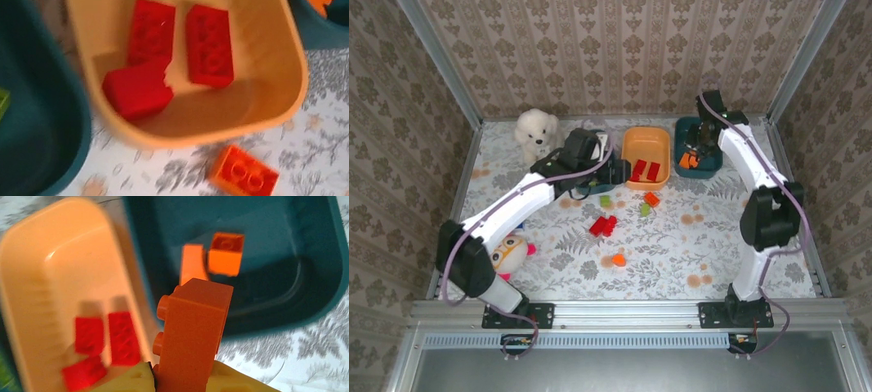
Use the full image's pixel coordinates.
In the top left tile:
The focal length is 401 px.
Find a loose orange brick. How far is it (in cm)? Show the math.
Pixel: (243, 174)
Opposite edges: (216, 160), (272, 194)
Size in the image = sqrt((272 - 216)^2 + (194 - 160)^2) = 66 px
Real size: about 5.2 cm
Distance from the camera = focal length * real size / size in the image = 401 * 5.2 / 66 = 31.6 cm
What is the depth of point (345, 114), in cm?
39.8
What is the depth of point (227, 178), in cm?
31.0
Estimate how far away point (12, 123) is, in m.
0.270
